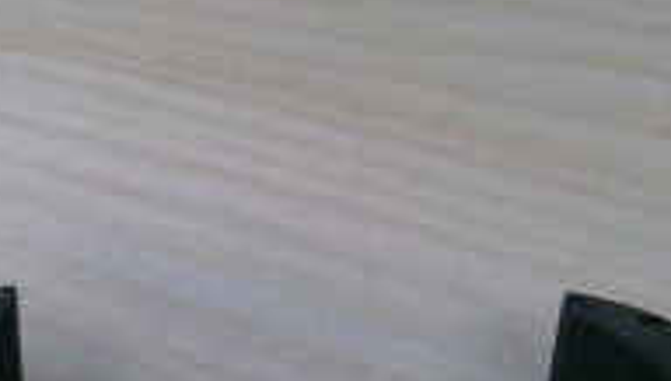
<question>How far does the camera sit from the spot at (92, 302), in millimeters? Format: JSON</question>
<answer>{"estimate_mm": 110}</answer>
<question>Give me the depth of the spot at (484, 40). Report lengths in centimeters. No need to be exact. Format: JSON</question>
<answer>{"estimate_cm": 16}</answer>
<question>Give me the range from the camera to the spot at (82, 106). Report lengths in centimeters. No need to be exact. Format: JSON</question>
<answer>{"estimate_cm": 13}</answer>
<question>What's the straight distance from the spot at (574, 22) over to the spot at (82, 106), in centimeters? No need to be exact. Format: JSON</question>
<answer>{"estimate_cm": 10}</answer>
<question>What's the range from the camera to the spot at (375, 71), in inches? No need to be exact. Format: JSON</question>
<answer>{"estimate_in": 6}</answer>
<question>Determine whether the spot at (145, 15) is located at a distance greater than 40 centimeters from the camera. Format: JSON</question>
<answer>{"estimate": false}</answer>
